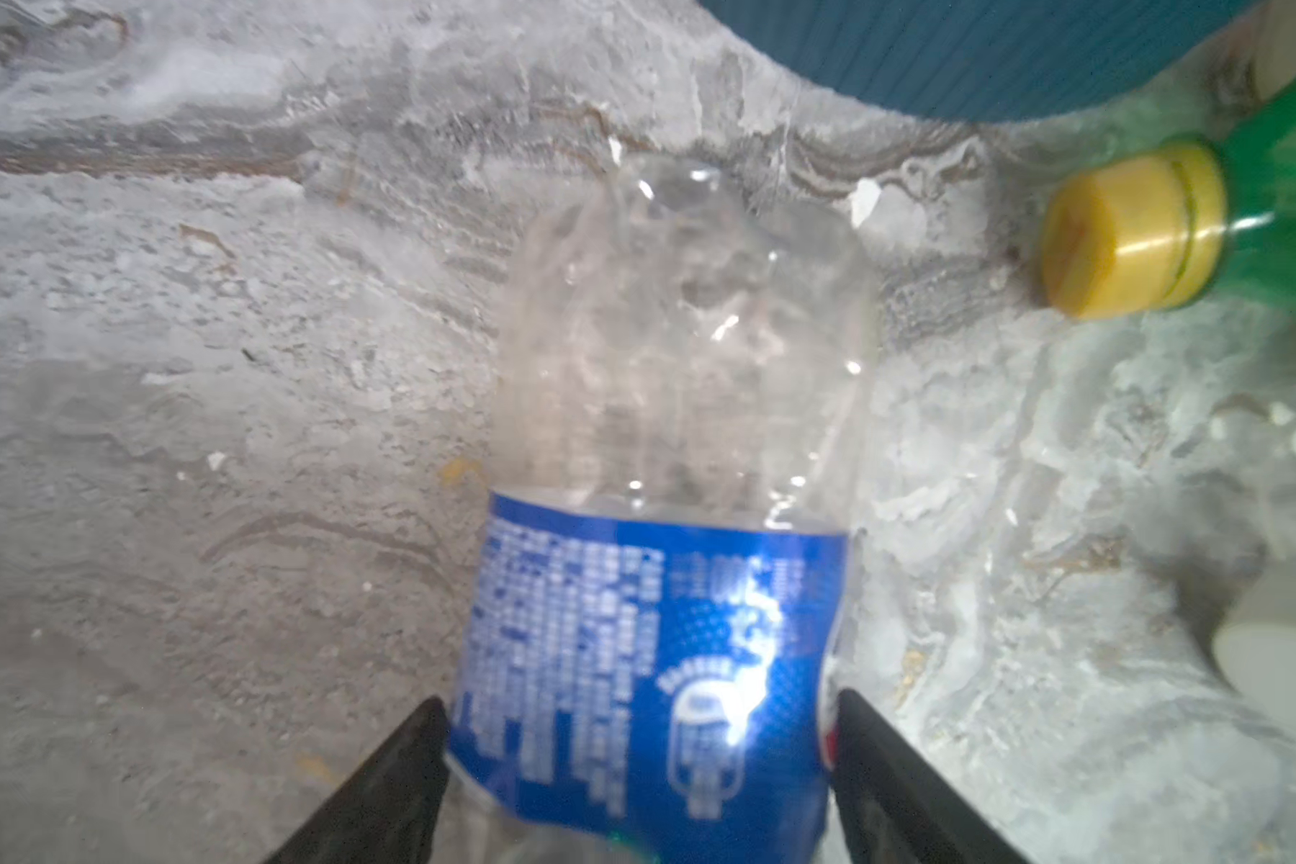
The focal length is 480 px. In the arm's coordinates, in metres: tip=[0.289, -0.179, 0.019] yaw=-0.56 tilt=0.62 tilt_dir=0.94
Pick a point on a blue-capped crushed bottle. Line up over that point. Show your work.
Blue-capped crushed bottle: pixel (674, 757)
Where the gripper would land: (635, 725)
Gap right in the picture ≈ 0.004 m
Gap up in the picture ≈ 0.005 m, after correcting for the viewing angle (in raw pixels, the point is below the landing spot)
Picture right, in the arm's axes = (cos(yaw), sin(yaw)) = (cos(-0.56), sin(-0.56)) = (0.847, -0.531)
Picture up, in the arm's axes = (-sin(yaw), cos(yaw)) = (0.531, 0.847)
Move = gap right × picture right + gap up × picture up = 0.004 × (0.847, -0.531) + 0.005 × (0.531, 0.847) = (0.006, 0.002) m
New position = tip + move = (0.289, -0.179) + (0.006, 0.002) = (0.295, -0.177) m
Length of the move = √(0.006² + 0.002²) = 0.006 m
Lined up before moving (within 0.02 m)? 0.006 < 0.02, so yes
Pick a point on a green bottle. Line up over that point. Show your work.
Green bottle: pixel (1192, 217)
Where the gripper would land: (635, 725)
Gap right in the picture ≈ 0.103 m
Gap up in the picture ≈ 0.088 m
Picture right, in the arm's axes = (cos(yaw), sin(yaw)) = (cos(-0.56), sin(-0.56)) = (0.847, -0.531)
Picture up, in the arm's axes = (-sin(yaw), cos(yaw)) = (0.531, 0.847)
Move = gap right × picture right + gap up × picture up = 0.103 × (0.847, -0.531) + 0.088 × (0.531, 0.847) = (0.134, 0.020) m
New position = tip + move = (0.289, -0.179) + (0.134, 0.020) = (0.423, -0.159) m
Length of the move = √(0.134² + 0.020²) = 0.135 m
Lined up before moving (within 0.02 m)? 0.135 ≥ 0.02, so no
